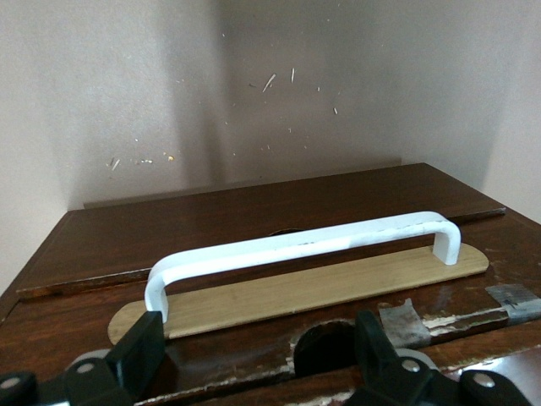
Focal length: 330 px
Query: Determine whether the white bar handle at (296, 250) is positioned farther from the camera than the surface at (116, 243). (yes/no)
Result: no
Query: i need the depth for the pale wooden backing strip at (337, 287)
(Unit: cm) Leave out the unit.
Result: 16.5
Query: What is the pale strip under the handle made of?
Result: Wood, it seems
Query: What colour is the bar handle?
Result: The bar handle is white.
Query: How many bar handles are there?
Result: There is one bar handle.
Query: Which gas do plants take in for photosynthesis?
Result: Carbon dioxide
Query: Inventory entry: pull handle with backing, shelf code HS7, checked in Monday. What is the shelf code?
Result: HS7
